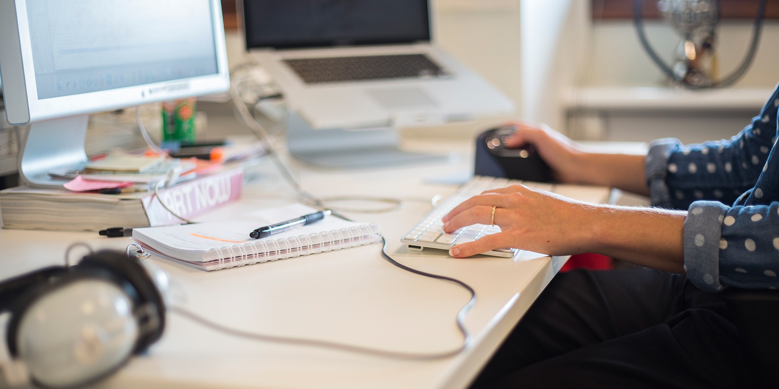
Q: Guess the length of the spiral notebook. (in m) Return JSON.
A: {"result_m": 0.226}
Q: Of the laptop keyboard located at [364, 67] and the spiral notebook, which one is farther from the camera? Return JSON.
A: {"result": "laptop keyboard"}
